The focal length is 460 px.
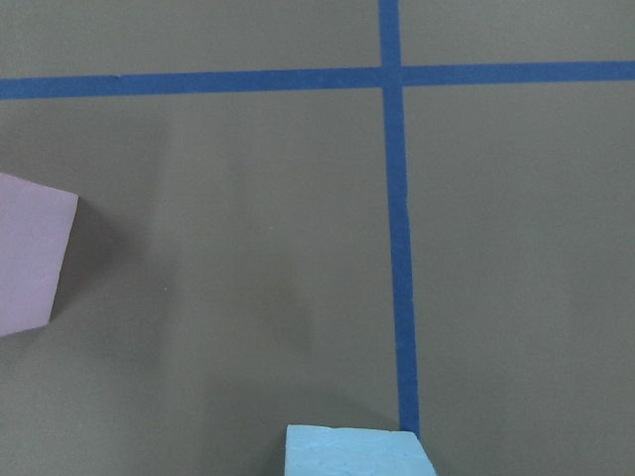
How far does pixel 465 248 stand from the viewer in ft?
0.75

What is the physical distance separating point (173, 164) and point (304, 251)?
0.250 ft

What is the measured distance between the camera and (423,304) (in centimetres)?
22.8

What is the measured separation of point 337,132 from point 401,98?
3.6 centimetres

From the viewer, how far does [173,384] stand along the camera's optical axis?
0.22 m

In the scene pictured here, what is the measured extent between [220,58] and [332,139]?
0.07 m

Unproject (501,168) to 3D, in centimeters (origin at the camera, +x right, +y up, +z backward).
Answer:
(9.2, 3.6, -23.1)

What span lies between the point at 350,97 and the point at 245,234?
0.09 metres

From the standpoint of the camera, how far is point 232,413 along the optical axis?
223mm

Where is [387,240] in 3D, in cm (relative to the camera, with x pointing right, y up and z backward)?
(3.5, 0.0, -22.8)

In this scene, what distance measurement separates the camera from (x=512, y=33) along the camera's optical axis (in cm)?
23.1

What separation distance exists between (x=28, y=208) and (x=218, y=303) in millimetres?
90

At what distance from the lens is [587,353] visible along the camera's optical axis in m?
0.23

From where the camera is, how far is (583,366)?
232 millimetres

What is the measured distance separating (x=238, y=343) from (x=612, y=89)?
228 millimetres

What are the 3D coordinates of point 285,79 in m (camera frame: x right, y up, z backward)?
(-0.016, 0.079, -0.226)

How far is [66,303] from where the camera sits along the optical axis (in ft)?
0.72

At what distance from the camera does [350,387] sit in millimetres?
226
